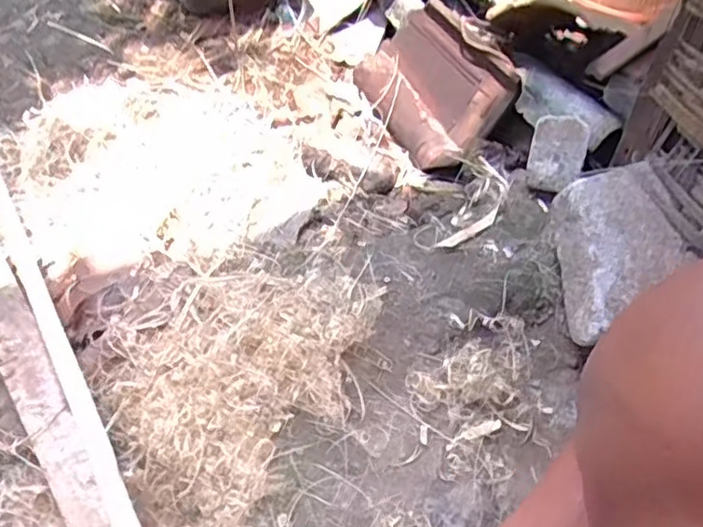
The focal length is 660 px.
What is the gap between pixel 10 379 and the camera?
72.5 cm

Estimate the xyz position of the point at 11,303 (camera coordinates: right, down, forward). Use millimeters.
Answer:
(-395, 47, 790)

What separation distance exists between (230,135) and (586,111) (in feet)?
1.77

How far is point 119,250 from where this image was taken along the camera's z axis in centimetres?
90.3

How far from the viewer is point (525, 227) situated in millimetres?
897

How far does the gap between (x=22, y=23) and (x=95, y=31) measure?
0.412ft

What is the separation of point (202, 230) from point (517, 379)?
1.555 feet

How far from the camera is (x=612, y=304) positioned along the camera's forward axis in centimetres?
72.7

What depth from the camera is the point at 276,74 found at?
1.16 metres

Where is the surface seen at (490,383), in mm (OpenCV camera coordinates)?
(155, 133, 722)

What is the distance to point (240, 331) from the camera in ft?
2.42

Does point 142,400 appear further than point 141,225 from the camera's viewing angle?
No

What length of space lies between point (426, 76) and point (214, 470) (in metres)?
0.71

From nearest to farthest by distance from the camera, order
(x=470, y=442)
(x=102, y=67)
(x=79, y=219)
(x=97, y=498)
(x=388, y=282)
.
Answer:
1. (x=97, y=498)
2. (x=470, y=442)
3. (x=388, y=282)
4. (x=79, y=219)
5. (x=102, y=67)

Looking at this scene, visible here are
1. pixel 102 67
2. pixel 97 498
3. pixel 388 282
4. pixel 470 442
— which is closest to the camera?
pixel 97 498

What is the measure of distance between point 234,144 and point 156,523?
60.3 cm

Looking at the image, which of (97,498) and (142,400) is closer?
(97,498)

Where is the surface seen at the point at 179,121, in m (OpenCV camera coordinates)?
(-0.272, -0.224, 1.075)

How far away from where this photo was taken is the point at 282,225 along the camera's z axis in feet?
3.07

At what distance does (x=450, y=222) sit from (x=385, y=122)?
0.900ft

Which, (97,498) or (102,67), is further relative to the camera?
(102,67)

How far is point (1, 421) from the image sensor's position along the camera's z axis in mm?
730

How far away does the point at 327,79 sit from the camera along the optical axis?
46.63 inches
